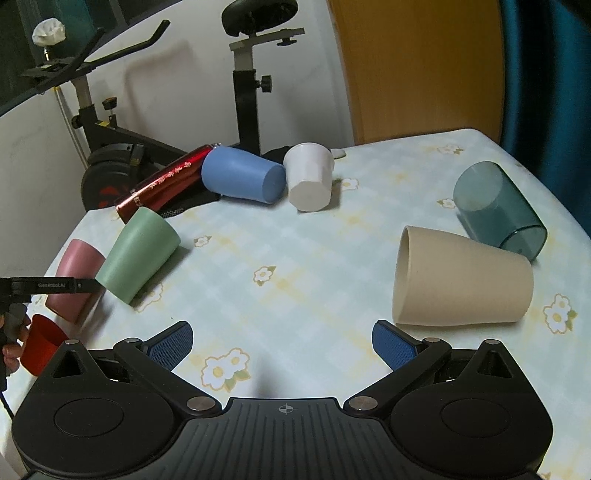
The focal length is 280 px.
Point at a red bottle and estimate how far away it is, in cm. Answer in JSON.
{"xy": [164, 182], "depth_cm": 38.2}
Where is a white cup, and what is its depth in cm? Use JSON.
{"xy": [310, 177], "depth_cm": 29.1}
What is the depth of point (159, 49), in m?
0.75
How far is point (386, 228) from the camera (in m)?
0.28
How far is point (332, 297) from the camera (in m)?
0.24
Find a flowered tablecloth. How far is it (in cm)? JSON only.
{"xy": [296, 251], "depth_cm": 28.5}
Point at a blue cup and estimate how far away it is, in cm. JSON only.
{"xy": [241, 178], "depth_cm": 33.5}
